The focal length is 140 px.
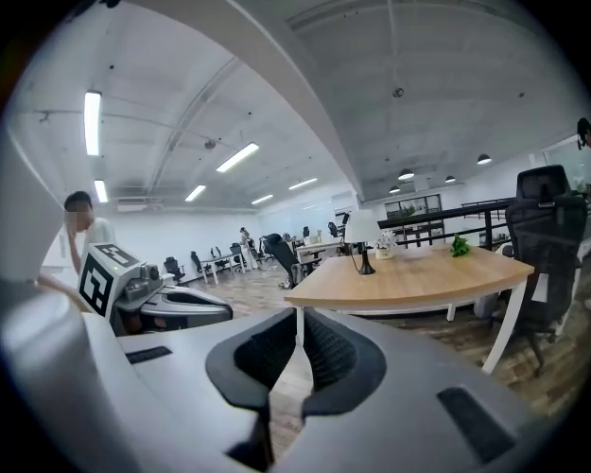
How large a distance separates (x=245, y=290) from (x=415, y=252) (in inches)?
132.34

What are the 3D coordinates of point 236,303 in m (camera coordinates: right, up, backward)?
(-1.163, -1.318, -2.583)

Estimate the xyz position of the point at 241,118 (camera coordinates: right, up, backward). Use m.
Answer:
(-1.212, 2.619, -2.559)

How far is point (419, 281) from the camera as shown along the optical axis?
517 mm

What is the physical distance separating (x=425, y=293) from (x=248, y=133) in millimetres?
4294

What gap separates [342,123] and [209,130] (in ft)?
10.837

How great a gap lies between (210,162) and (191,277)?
4466 mm

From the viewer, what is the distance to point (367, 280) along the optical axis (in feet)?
2.313

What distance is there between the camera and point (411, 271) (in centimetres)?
63.5

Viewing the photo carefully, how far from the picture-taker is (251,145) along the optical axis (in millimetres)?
2484

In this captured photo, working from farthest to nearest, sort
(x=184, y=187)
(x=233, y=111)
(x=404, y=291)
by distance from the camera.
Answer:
(x=184, y=187), (x=233, y=111), (x=404, y=291)

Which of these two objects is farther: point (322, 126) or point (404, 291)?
point (322, 126)

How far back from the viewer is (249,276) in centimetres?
457.8

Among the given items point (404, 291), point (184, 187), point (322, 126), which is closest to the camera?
point (404, 291)

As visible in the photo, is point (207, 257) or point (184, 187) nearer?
point (184, 187)

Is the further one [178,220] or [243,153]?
[178,220]

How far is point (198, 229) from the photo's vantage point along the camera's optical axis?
5607 millimetres

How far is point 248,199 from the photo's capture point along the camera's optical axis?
6.819 metres

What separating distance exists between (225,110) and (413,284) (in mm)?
3809

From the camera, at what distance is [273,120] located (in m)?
2.846

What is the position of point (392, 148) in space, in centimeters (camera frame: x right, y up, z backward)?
(352.8, 323.1, -410.6)

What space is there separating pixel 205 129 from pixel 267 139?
163.8 centimetres

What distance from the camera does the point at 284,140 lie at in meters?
3.714
